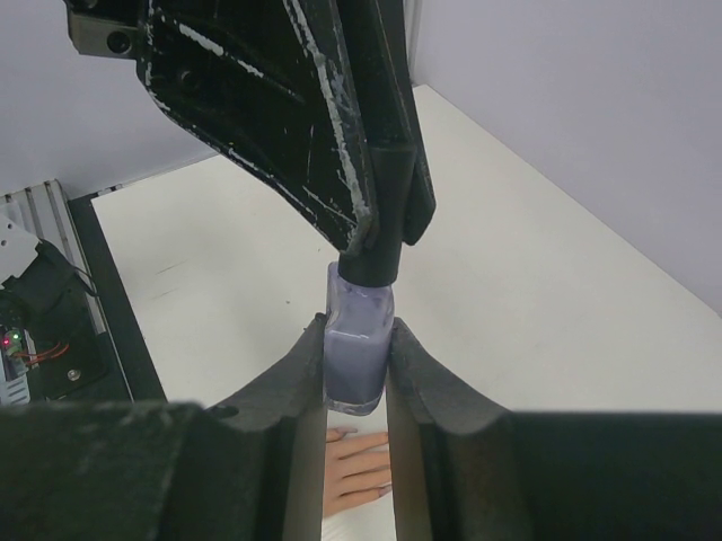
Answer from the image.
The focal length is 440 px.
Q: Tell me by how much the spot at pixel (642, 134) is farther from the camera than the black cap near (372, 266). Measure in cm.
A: Approximately 50.5cm.
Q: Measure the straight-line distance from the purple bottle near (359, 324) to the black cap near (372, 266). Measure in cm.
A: Approximately 1.5cm.
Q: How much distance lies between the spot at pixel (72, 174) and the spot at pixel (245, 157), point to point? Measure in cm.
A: Approximately 80.3cm.
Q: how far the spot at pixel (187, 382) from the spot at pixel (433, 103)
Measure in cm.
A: Approximately 72.7cm.
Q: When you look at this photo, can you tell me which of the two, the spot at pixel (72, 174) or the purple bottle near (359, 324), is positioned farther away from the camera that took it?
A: The spot at pixel (72, 174).
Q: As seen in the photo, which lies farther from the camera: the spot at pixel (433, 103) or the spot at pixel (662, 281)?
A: The spot at pixel (433, 103).
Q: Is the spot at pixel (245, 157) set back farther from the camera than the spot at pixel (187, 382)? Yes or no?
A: No.
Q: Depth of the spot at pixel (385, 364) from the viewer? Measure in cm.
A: Approximately 12.0cm.
